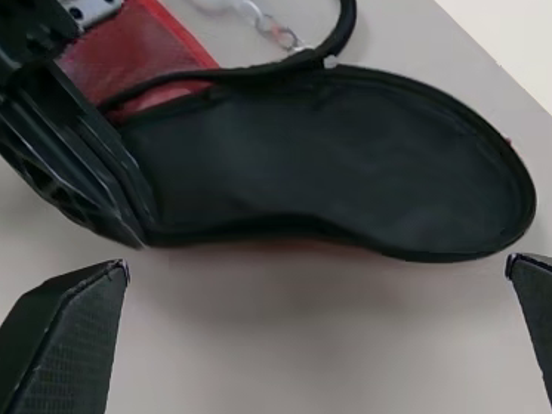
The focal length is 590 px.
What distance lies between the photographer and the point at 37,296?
7.9 cm

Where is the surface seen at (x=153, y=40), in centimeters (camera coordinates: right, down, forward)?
(-6.5, -8.8, 31.0)

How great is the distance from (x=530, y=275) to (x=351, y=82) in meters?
0.25

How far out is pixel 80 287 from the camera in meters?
0.08

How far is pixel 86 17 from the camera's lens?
0.709ft

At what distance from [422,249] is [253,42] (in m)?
0.17

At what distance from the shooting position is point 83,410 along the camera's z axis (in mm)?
80

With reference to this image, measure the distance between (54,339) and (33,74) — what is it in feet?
0.47

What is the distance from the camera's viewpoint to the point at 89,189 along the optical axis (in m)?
0.20

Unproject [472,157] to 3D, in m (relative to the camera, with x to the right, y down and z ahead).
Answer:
(0.107, -0.027, 0.322)

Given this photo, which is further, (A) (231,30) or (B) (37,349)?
(A) (231,30)

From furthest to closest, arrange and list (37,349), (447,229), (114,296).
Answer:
(447,229), (114,296), (37,349)

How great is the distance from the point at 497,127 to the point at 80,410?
13.45 inches

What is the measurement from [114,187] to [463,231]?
0.17m

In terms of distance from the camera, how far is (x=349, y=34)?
37.3 cm

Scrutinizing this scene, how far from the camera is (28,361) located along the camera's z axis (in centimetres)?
6.6

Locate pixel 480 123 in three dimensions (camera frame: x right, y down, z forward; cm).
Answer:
(11.4, -4.7, 33.3)

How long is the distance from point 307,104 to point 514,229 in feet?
0.41

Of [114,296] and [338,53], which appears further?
[338,53]

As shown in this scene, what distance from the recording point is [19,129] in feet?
0.62

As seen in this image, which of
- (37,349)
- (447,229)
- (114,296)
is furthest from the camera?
(447,229)

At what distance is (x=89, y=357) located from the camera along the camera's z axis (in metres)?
0.08
